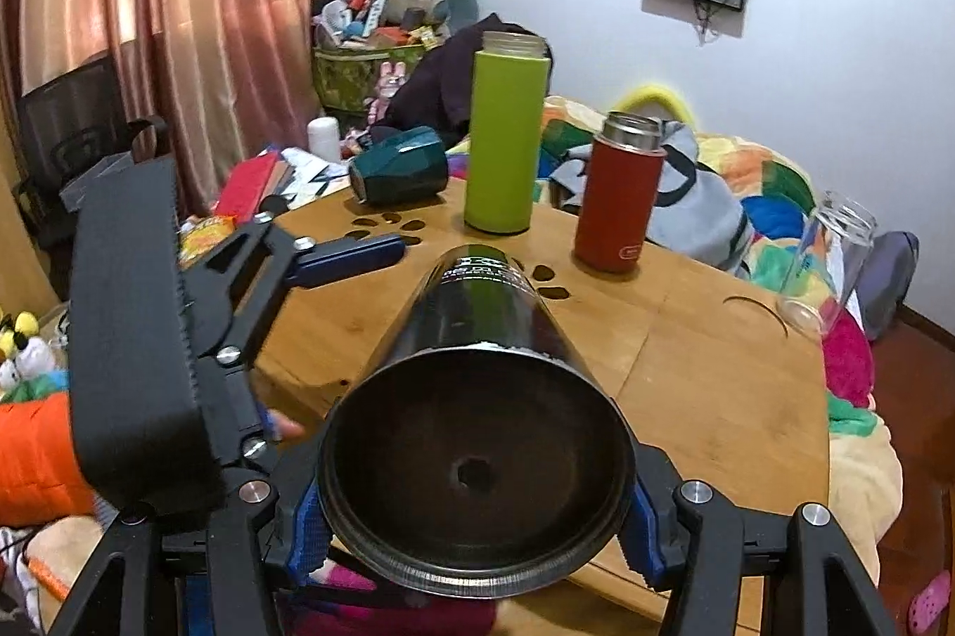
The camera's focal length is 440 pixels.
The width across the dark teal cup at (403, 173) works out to 10 cm.
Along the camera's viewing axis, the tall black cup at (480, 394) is 10 cm out.
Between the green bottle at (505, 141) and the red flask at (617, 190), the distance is 10 cm.
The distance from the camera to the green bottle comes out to 35 cm.
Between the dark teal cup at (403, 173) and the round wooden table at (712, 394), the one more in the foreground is the round wooden table.
